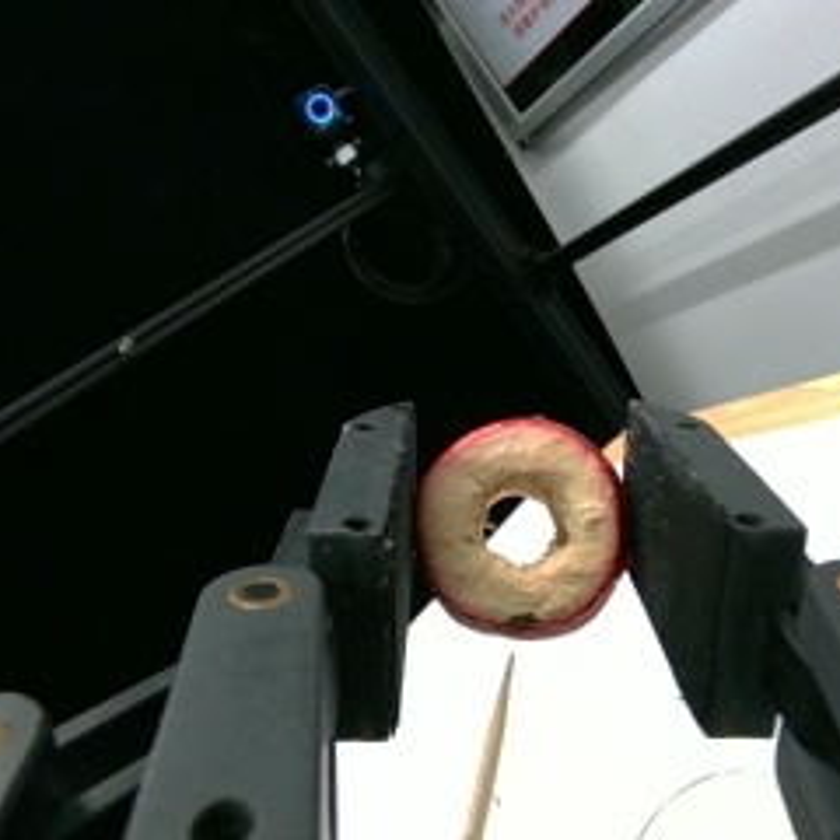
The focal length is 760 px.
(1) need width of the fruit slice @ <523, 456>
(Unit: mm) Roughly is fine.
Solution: 23 millimeters.
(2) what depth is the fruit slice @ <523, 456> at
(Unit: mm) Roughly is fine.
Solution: 86 millimeters.
